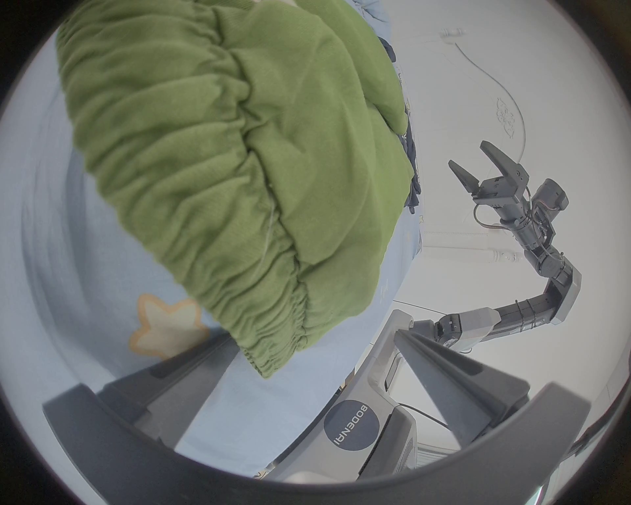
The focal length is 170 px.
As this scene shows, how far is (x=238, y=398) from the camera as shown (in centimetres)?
7.3

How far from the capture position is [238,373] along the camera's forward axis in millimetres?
75

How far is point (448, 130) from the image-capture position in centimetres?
59.4

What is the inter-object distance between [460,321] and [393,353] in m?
0.178

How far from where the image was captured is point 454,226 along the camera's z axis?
2.281 ft

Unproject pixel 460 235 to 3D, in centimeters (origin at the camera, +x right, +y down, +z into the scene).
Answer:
(71.0, -8.0, 68.6)

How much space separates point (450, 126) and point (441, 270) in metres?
0.741

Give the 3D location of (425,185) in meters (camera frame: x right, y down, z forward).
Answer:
(0.549, -0.336, 0.740)

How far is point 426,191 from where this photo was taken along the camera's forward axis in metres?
0.742

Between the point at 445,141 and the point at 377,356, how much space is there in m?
0.972

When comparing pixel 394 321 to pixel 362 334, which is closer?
pixel 362 334

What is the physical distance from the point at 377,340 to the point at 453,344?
0.592ft

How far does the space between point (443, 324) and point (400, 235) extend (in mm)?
253

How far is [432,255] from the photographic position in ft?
2.564

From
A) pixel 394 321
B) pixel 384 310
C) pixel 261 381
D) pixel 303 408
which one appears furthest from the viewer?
pixel 394 321

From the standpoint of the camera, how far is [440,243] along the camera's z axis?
29.55 inches

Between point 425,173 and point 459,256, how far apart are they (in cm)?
45.4

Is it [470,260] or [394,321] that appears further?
[470,260]

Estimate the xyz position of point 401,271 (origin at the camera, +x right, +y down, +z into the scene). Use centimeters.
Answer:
(24.1, 5.4, 45.0)

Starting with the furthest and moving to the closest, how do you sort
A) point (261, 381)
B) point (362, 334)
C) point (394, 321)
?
point (394, 321) > point (362, 334) > point (261, 381)

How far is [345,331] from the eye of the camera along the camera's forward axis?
0.580 ft

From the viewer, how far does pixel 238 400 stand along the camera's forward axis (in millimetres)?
73

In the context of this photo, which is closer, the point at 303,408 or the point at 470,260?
the point at 303,408
